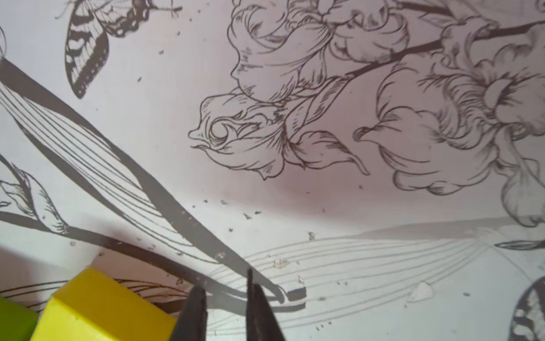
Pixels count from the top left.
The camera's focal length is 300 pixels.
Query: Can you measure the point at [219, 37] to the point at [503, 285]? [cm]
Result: 16.5
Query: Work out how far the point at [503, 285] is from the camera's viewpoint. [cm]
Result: 15.6
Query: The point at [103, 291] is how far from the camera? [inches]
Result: 5.3
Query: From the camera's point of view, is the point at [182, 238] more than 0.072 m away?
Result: yes
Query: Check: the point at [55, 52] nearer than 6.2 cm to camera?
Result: no
